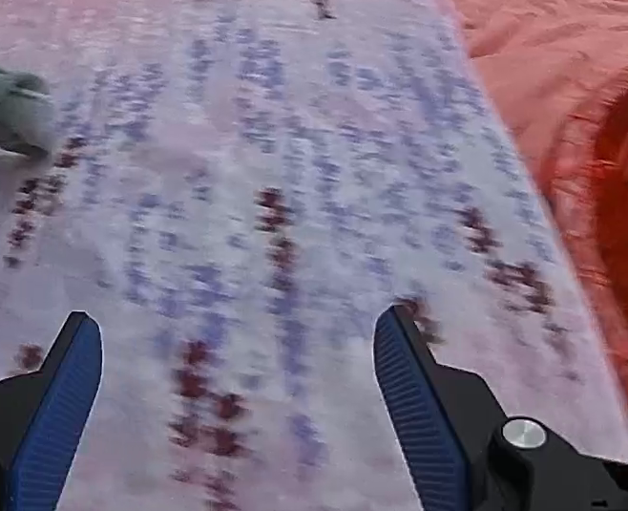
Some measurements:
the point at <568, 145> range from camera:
24.4 cm
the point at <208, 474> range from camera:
14.8 cm
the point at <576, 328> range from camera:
17.3 cm
